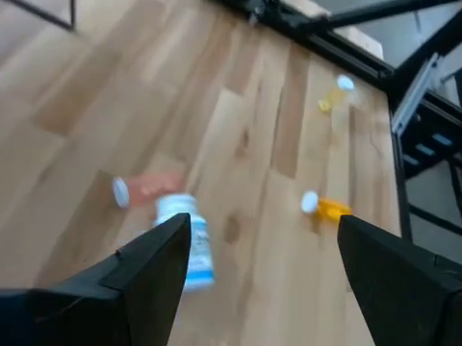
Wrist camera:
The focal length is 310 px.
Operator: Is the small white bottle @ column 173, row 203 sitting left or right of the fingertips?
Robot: I'd say left.
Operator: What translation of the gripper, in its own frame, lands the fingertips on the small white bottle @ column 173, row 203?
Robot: Move 7.5 cm to the left, 6.9 cm down and 16.9 cm forward.
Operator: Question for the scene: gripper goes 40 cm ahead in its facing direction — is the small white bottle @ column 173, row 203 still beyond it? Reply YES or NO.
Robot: NO
